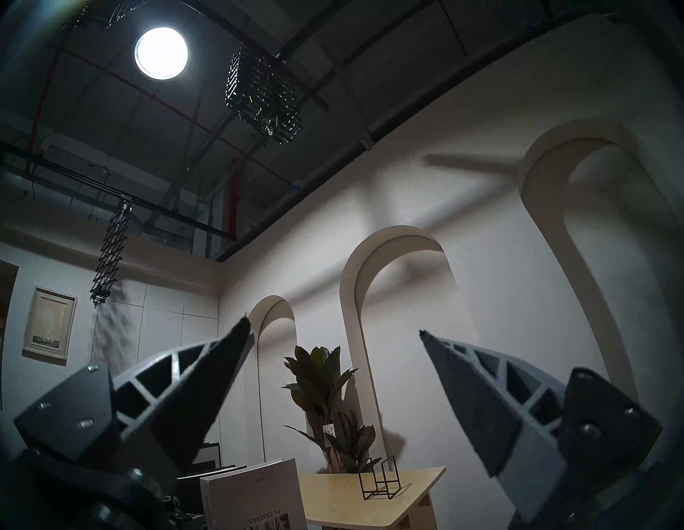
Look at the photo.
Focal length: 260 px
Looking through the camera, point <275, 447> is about 210 centimetres away.
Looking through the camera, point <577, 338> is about 97 centimetres away.
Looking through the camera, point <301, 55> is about 299 centimetres away.
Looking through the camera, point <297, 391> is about 154 centimetres away.
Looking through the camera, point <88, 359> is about 171 centimetres away.
